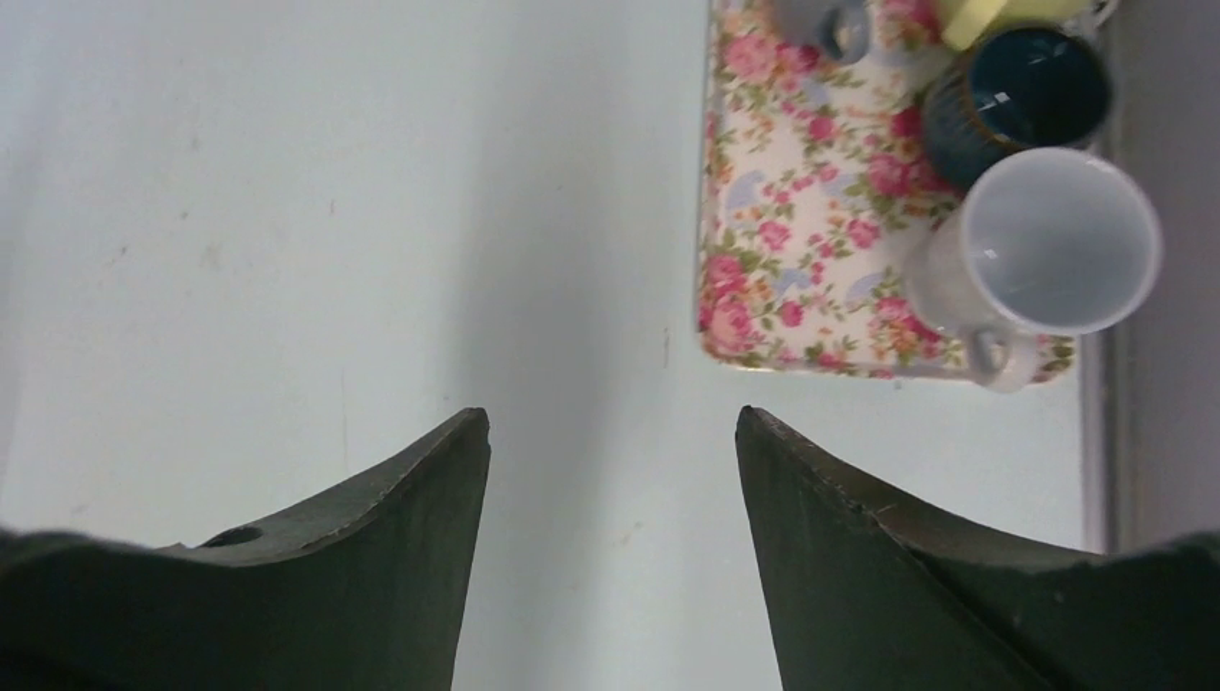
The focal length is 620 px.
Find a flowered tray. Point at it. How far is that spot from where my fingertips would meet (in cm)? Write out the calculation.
Where the fingertips would meet: pixel (612, 419), depth ≈ 14.9 cm
Flowered tray: pixel (827, 197), depth ≈ 38.2 cm
Forward = object depth − fingertip depth = 38.2 − 14.9 = 23.3 cm
Right of the fingertips ≈ 13.2 cm
Down from the fingertips ≈ -11.0 cm
Straight-line distance = √(forward² + right² + down²) = √(23.3² + 13.2² + (-11.0)²) = 29.0 cm
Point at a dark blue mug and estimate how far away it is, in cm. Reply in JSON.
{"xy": [1023, 94], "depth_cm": 34.1}
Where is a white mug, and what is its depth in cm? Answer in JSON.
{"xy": [1035, 265], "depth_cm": 32.2}
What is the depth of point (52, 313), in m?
0.414
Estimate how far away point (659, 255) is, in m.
0.389
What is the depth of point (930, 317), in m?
0.354
